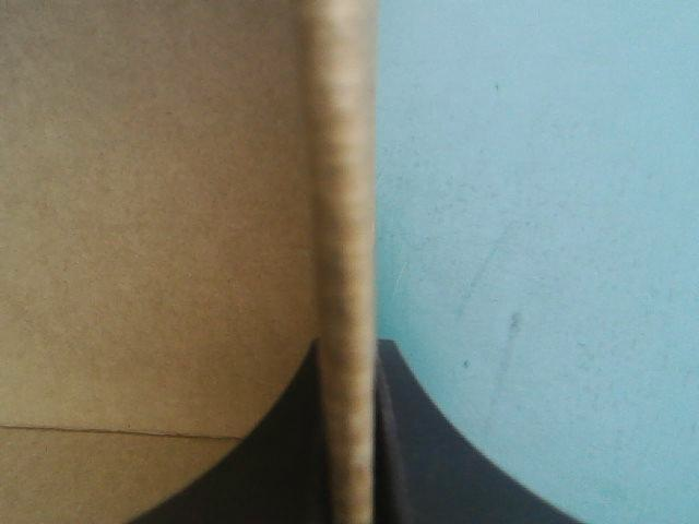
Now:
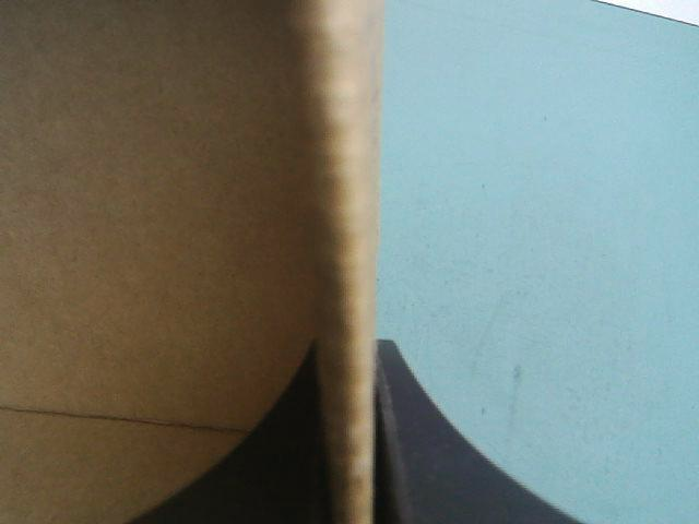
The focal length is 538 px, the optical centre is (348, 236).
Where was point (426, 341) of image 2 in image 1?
[405, 279]
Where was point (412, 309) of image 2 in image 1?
[391, 241]
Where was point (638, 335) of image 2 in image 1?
[684, 284]
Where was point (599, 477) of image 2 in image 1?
[606, 452]
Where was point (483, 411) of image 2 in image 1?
[466, 363]
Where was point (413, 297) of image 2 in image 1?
[393, 227]
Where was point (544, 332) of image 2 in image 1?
[556, 275]
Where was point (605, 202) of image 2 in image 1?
[663, 111]
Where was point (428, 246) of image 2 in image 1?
[418, 166]
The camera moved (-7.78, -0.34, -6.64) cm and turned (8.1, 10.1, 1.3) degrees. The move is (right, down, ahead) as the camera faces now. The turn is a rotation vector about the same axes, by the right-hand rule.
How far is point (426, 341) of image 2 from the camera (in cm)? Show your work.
Same point in image 1: (405, 279)
Lens distortion: small
With the camera's turn undone = (405, 279) rotated by (-8.1, -10.1, -1.3) degrees = (312, 357)
Shift in x = 312 - 426 = -114 px
Pixels from centre = 312 - 348 = -36 px
Depth = (focal length * move right - pixels from centre * move ahead) / shift = (538 * (-7.78) - (-36) * (-6.64)) / (-114) = (-4185.64 - 239.04) / (-114) = -4424.68 / (-114) = 38.8 cm
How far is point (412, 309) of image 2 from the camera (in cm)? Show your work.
Same point in image 1: (391, 241)
Lens distortion: small
With the camera's turn undone = (391, 241) rotated by (-8.1, -10.1, -1.3) degrees = (297, 318)
Shift in x = 297 - 412 = -115 px
Pixels from centre = 297 - 348 = -51 px
Depth = (focal length * move right - pixels from centre * move ahead) / shift = (538 * (-7.78) - (-51) * (-6.64)) / (-115) = (-4185.64 - 338.64) / (-115) = -4524.28 / (-115) = 39.3 cm
